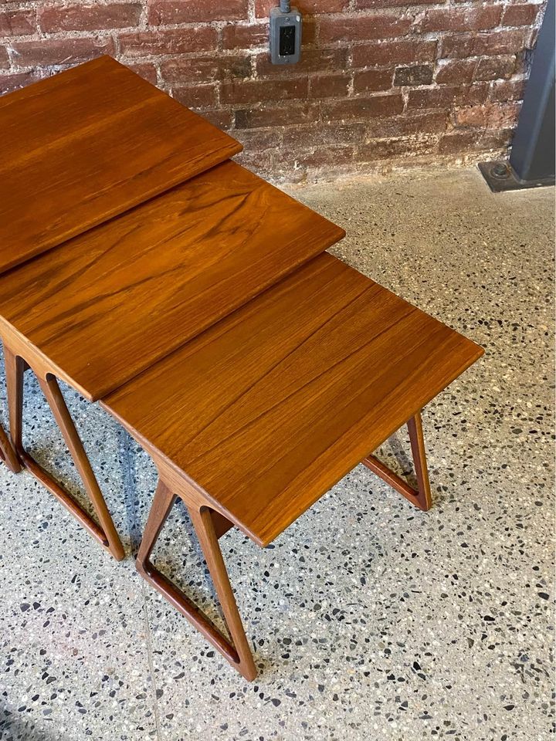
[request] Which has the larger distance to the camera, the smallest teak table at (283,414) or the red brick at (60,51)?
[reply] The red brick
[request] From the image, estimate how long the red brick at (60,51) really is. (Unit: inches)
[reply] 7.1 in
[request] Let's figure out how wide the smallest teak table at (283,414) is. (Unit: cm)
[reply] 37.2 cm
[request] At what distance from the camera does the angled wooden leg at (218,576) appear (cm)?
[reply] 172.4 cm
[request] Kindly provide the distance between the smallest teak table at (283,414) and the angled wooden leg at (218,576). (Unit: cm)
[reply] 25.9 cm
